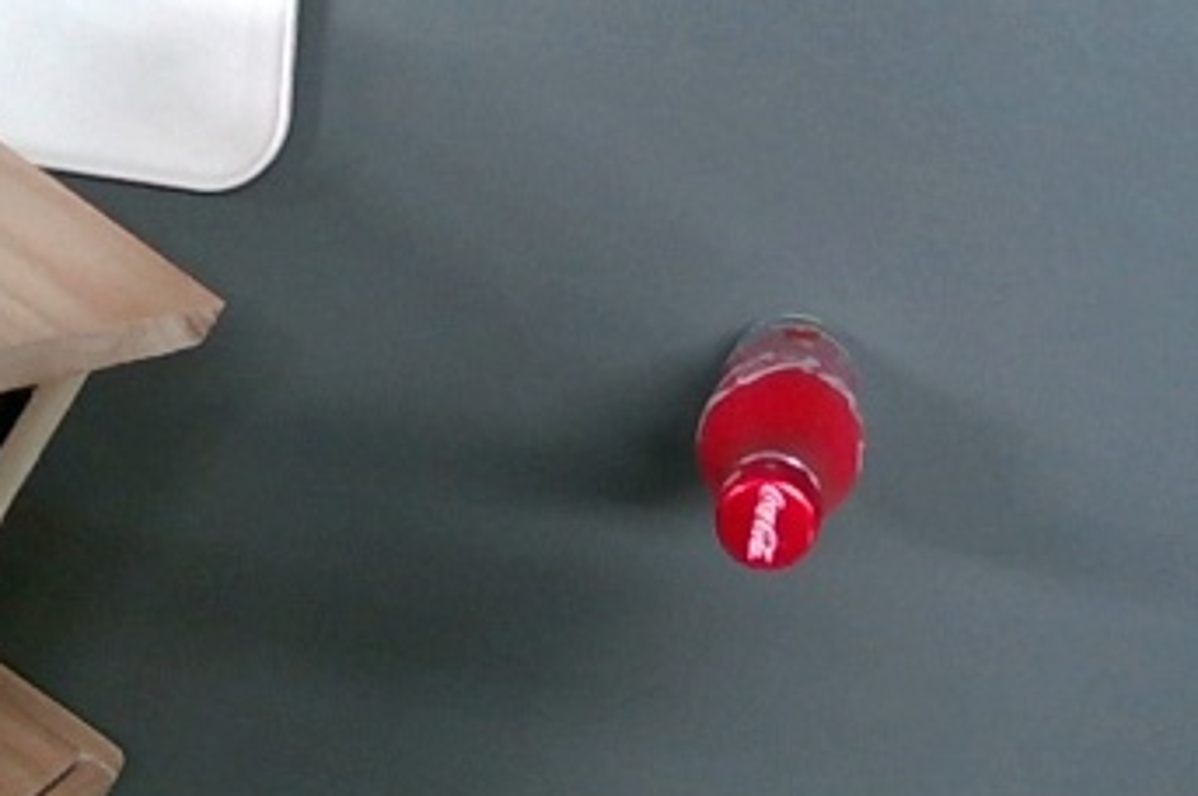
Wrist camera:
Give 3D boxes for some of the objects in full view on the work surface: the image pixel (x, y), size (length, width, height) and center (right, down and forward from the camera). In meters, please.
red bottle: [780, 431], [0.047, 0.041, 0.193], [0.061, 0.003, 0.439] m

